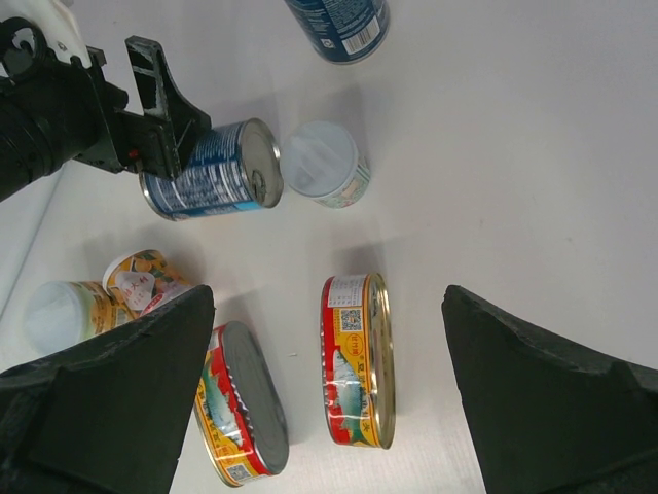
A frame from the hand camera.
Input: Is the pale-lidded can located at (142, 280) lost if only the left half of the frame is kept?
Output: No
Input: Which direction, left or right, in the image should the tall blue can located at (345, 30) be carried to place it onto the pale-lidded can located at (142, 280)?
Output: Left
